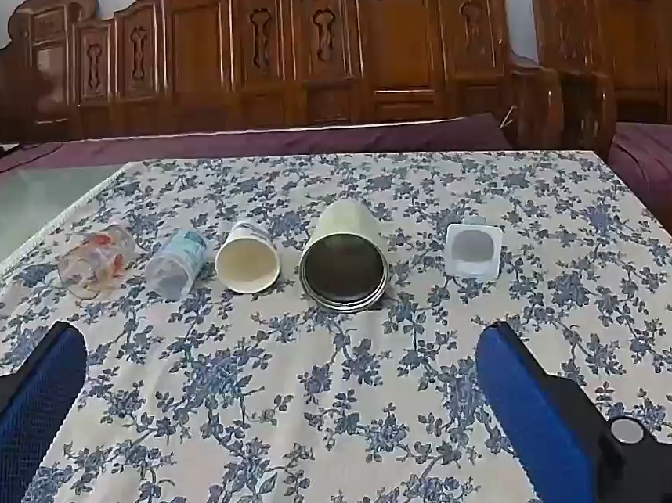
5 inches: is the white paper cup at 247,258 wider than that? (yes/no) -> No.
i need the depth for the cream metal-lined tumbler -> About 19.7 inches.
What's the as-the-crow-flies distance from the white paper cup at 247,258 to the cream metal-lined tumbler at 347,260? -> About 4.5 inches.
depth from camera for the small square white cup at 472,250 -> About 20.0 inches.
